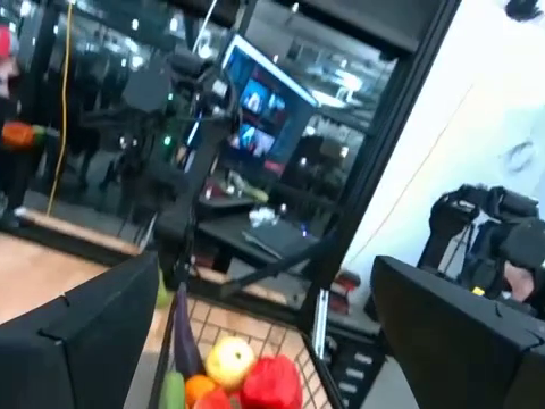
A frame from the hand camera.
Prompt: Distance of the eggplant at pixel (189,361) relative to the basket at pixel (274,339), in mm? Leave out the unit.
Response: 313

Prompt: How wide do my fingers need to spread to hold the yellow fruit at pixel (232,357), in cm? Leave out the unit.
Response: 5.8

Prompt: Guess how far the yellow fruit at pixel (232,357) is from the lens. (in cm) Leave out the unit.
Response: 52.2

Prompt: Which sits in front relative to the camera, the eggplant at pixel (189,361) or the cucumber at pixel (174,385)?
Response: cucumber

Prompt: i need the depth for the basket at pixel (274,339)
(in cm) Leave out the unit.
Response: 78.7

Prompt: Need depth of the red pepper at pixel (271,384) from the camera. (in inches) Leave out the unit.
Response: 18.8

